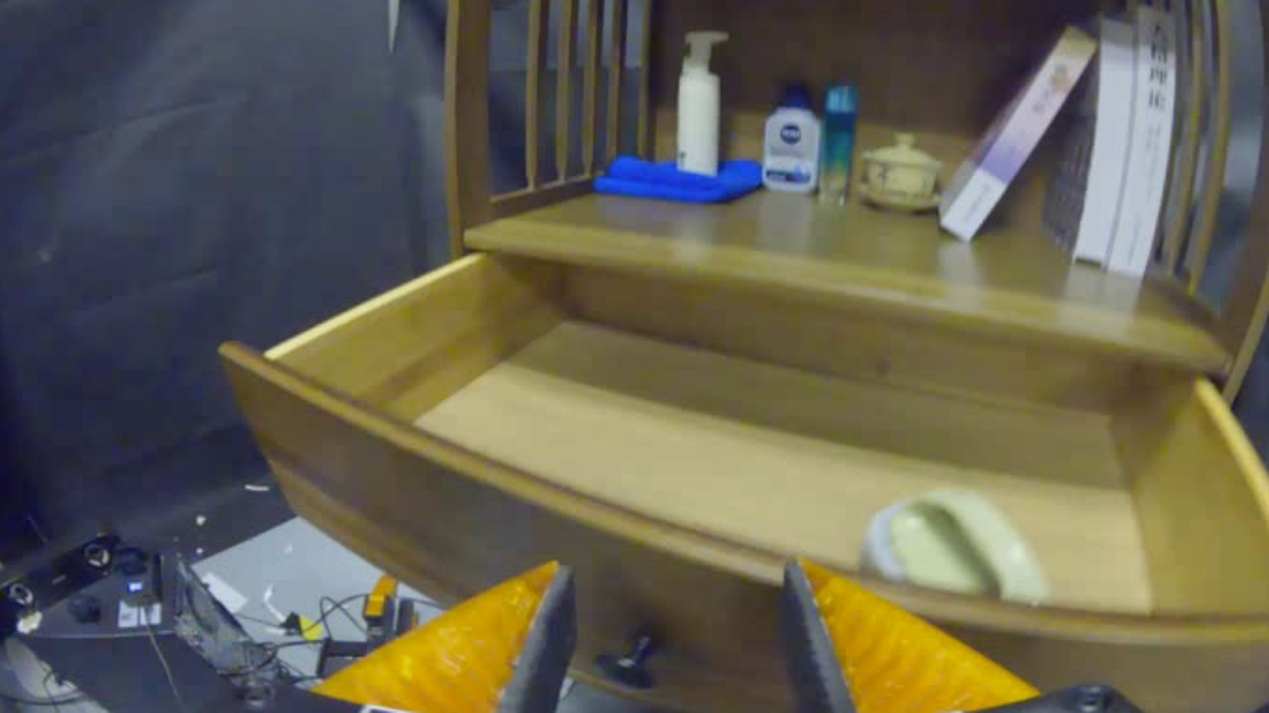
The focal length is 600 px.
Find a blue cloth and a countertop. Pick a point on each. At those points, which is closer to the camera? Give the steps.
Blue cloth: at (676, 182), depth ~ 57.0 cm
Countertop: at (869, 261), depth ~ 40.4 cm
Depths: 40.4 < 57.0
Closer: countertop
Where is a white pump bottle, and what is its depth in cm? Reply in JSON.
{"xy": [700, 103], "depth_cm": 58.3}
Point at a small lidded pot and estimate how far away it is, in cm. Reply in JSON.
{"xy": [901, 173], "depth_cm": 54.3}
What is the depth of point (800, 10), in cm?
56.8
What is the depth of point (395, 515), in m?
0.232
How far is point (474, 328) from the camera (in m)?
0.432
